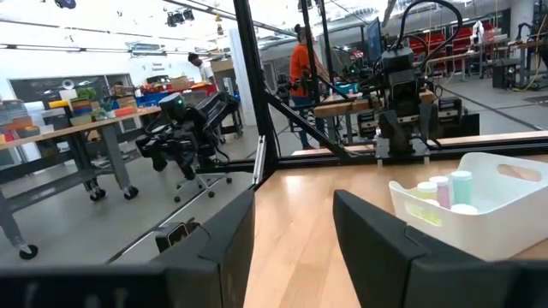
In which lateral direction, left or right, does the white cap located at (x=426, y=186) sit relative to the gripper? right
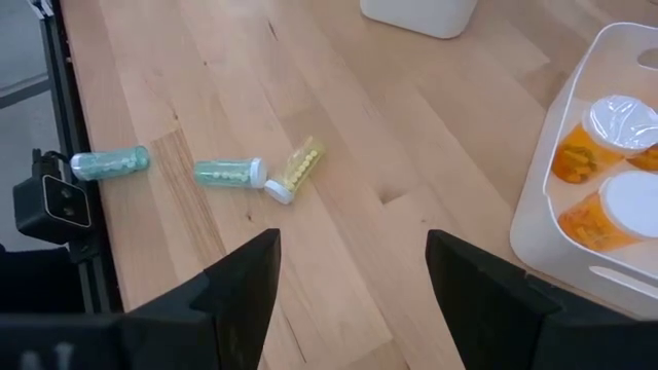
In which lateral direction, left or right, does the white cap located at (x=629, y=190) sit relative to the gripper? right
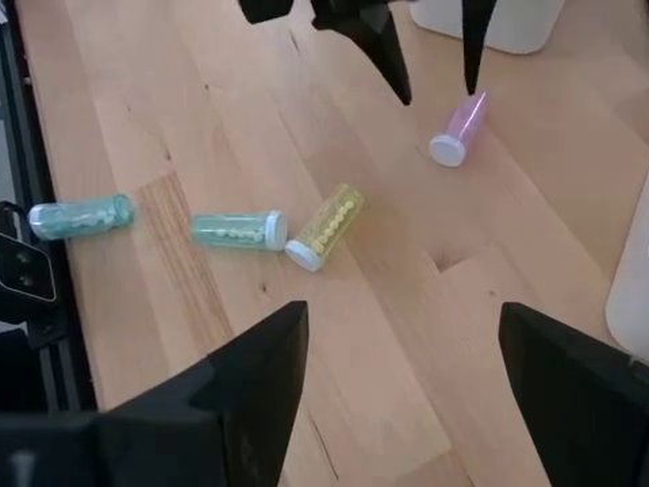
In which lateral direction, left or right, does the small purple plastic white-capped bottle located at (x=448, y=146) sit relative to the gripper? right
